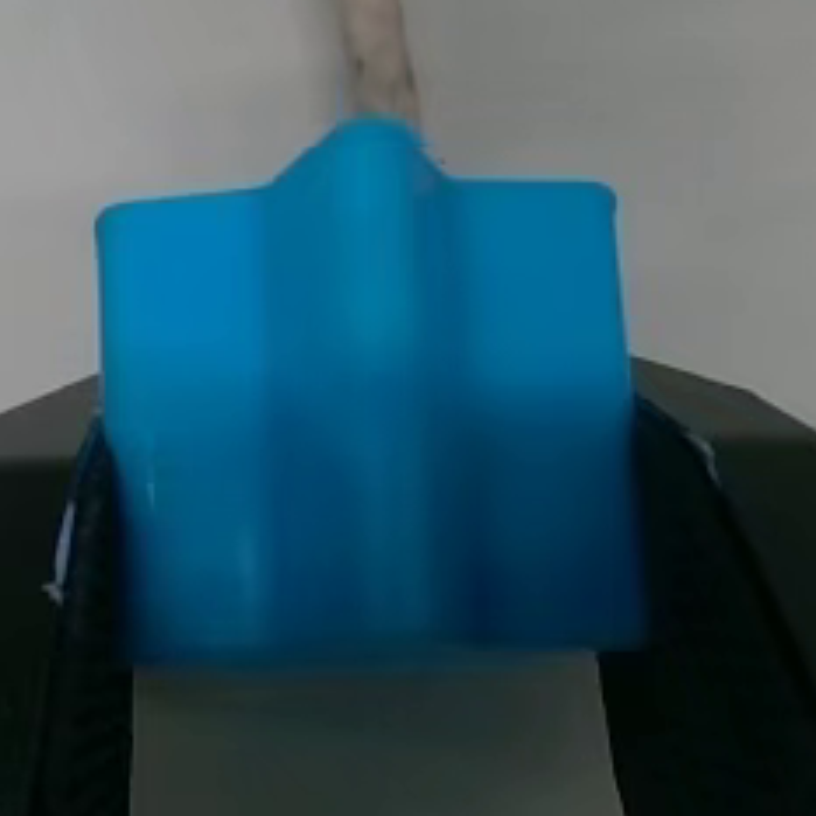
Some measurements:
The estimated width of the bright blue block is 3.1 centimetres.
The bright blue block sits 7.4 centimetres from the camera.
